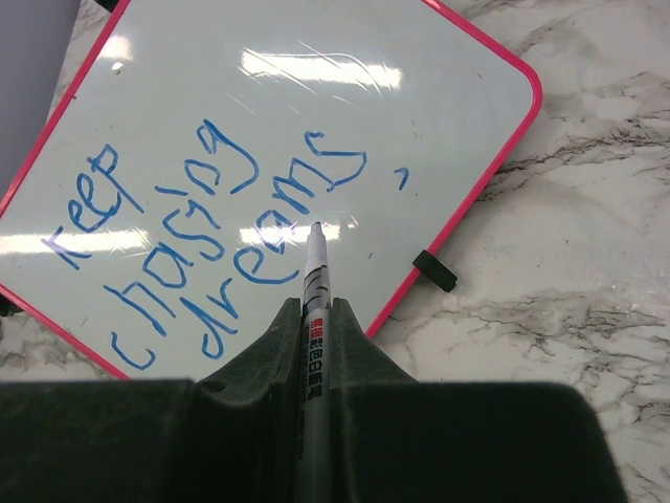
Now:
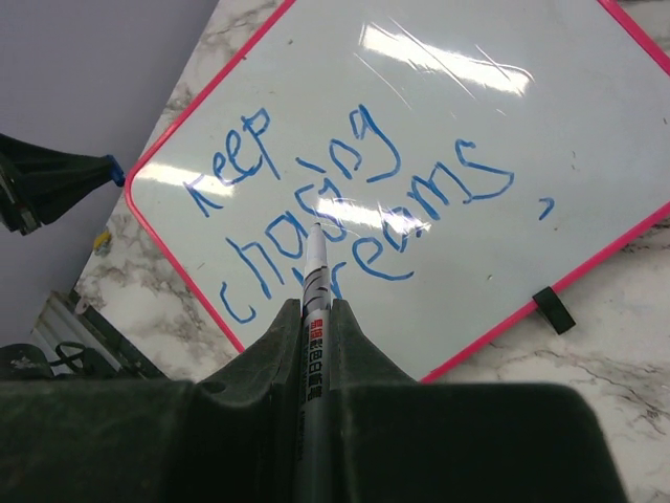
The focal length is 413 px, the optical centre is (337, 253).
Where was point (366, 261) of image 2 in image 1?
[251, 271]
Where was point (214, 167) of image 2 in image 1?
[71, 216]
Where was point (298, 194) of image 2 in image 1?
[167, 222]
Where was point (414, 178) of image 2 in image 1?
[274, 179]
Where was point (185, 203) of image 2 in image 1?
[50, 261]
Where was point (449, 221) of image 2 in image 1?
[319, 212]
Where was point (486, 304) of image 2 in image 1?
[374, 282]
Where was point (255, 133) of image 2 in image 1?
[106, 171]
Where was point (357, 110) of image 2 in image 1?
[203, 126]
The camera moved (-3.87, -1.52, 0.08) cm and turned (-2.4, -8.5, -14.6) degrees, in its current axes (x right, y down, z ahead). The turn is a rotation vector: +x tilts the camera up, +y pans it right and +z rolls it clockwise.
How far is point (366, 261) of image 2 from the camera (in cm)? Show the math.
Match in image 1: (251, 271)
Lens distortion: small
Without the rotation = (251, 271) rotated by (2.4, 8.5, 14.6) degrees = (313, 240)
Disparity in x = 313 - 366 = -53 px
Pixels from centre = 313 - 337 = -24 px
Depth = (focal length × move right - pixels from centre × move ahead) / disparity = (413 × (-3.87) - (-24) × 0.08) / (-53) = (-1598.31 - (-1.92)) / (-53) = -1596.39 / (-53) = 30.1 cm
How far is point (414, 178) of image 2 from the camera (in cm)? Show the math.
Match in image 1: (274, 179)
Lens distortion: small
Without the rotation = (274, 179) rotated by (2.4, 8.5, 14.6) degrees = (358, 156)
Disparity in x = 358 - 414 = -56 px
Pixels from centre = 358 - 337 = 21 px
Depth = (focal length × move right - pixels from centre × move ahead) / disparity = (413 × (-3.87) - 21 × 0.08) / (-56) = (-1598.31 - 1.68) / (-56) = -1599.99 / (-56) = 28.6 cm
